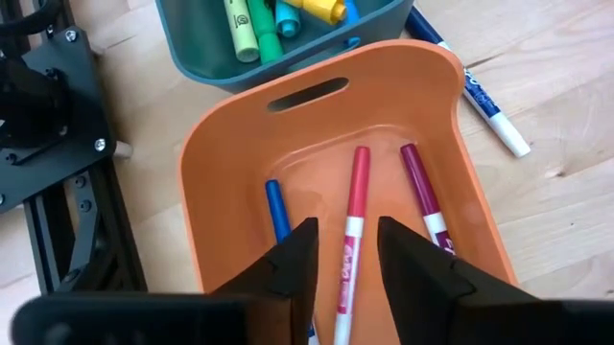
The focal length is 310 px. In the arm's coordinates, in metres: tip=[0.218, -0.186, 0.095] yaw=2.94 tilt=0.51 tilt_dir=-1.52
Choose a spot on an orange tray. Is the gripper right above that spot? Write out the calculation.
Orange tray: pixel (254, 144)
Spot straight below the gripper: (347, 225)
Error right in the picture ≈ -0.059 m
Error up in the picture ≈ 0.053 m
Picture right, in the arm's axes = (cos(yaw), sin(yaw)) = (cos(2.94), sin(2.94)) = (-0.980, 0.200)
Picture up, in the arm's axes = (-sin(yaw), cos(yaw)) = (-0.200, -0.980)
Move = error right * picture right + error up * picture up = -0.059 * (-0.980, 0.200) + 0.053 * (-0.200, -0.980) = (0.047, -0.064) m
Goal = tip + move = (0.218, -0.186) + (0.047, -0.064) = (0.265, -0.250) m
Length of the move = sqrt(0.047^2 + (-0.064)^2) = 0.079 m
Lined up (within 0.02 m)? 0.079 >= 0.02, so no
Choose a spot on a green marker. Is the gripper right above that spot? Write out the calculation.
Green marker: pixel (267, 43)
Spot straight below the gripper: (347, 225)
Error right in the picture ≈ -0.055 m
Error up in the picture ≈ 0.134 m
Picture right, in the arm's axes = (cos(yaw), sin(yaw)) = (cos(2.94), sin(2.94)) = (-0.980, 0.200)
Picture up, in the arm's axes = (-sin(yaw), cos(yaw)) = (-0.200, -0.980)
Move = error right * picture right + error up * picture up = -0.055 * (-0.980, 0.200) + 0.134 * (-0.200, -0.980) = (0.027, -0.142) m
Goal = tip + move = (0.218, -0.186) + (0.027, -0.142) = (0.245, -0.328) m
Length of the move = sqrt(0.027^2 + (-0.142)^2) = 0.145 m
Lined up (within 0.02 m)? 0.145 >= 0.02, so no
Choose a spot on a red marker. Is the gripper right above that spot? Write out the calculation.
Red marker: pixel (359, 186)
Spot straight below the gripper: (347, 225)
Error right in the picture ≈ 0.009 m
Error up in the picture ≈ 0.026 m
Picture right, in the arm's axes = (cos(yaw), sin(yaw)) = (cos(2.94), sin(2.94)) = (-0.980, 0.200)
Picture up, in the arm's axes = (-sin(yaw), cos(yaw)) = (-0.200, -0.980)
Move = error right * picture right + error up * picture up = 0.009 * (-0.980, 0.200) + 0.026 * (-0.200, -0.980) = (-0.014, -0.024) m
Goal = tip + move = (0.218, -0.186) + (-0.014, -0.024) = (0.204, -0.210) m
Length of the move = sqrt((-0.014)^2 + (-0.024)^2) = 0.028 m
Lined up (within 0.02 m)? 0.028 >= 0.02, so no
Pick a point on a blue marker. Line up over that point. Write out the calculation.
Blue marker: pixel (418, 28)
Spot straight below the gripper: (347, 225)
Error right in the picture ≈ 0.053 m
Error up in the picture ≈ 0.134 m
Picture right, in the arm's axes = (cos(yaw), sin(yaw)) = (cos(2.94), sin(2.94)) = (-0.980, 0.200)
Picture up, in the arm's axes = (-sin(yaw), cos(yaw)) = (-0.200, -0.980)
Move = error right * picture right + error up * picture up = 0.053 * (-0.980, 0.200) + 0.134 * (-0.200, -0.980) = (-0.079, -0.121) m
Goal = tip + move = (0.218, -0.186) + (-0.079, -0.121) = (0.139, -0.307) m
Length of the move = sqrt((-0.079)^2 + (-0.121)^2) = 0.145 m
Already lined up (within 0.02 m)? 0.145 >= 0.02, so no
